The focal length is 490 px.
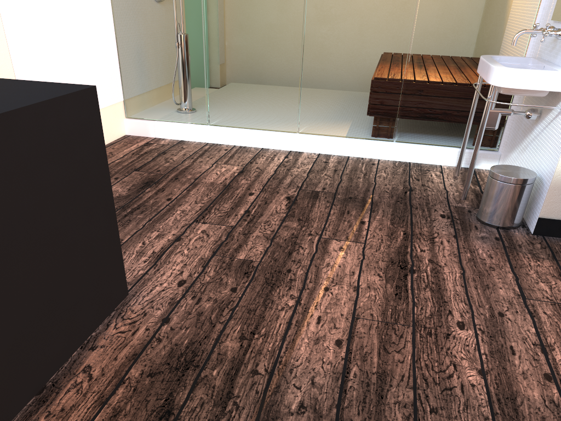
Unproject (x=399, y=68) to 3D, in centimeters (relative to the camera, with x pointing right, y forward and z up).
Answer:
(77, 317, 105)

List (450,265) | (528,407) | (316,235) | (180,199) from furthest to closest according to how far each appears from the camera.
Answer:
1. (180,199)
2. (316,235)
3. (450,265)
4. (528,407)

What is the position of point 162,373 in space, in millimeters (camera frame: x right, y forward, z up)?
(-360, 1480, -438)

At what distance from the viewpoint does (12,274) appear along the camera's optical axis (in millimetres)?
1212

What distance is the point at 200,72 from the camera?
137 inches

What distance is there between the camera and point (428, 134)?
3.32m

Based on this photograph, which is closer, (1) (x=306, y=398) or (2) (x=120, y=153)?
(1) (x=306, y=398)

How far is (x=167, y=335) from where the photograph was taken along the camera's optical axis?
164 centimetres

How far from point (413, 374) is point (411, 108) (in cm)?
221

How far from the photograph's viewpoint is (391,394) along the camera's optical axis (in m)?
1.44

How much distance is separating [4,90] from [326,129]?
2408 millimetres

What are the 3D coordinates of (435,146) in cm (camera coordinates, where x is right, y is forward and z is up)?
(106, 333, 57)

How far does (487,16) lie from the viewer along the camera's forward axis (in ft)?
9.60

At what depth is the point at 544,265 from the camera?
84.5 inches

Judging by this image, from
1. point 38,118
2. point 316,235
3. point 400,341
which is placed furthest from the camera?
point 316,235

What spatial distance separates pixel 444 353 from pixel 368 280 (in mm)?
467

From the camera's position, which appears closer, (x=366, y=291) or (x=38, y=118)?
(x=38, y=118)

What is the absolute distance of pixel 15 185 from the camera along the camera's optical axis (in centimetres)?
117

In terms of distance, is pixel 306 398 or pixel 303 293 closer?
pixel 306 398

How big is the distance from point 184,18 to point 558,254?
272 cm

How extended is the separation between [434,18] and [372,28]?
377 millimetres

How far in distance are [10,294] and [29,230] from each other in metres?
0.16

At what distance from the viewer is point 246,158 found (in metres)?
3.37
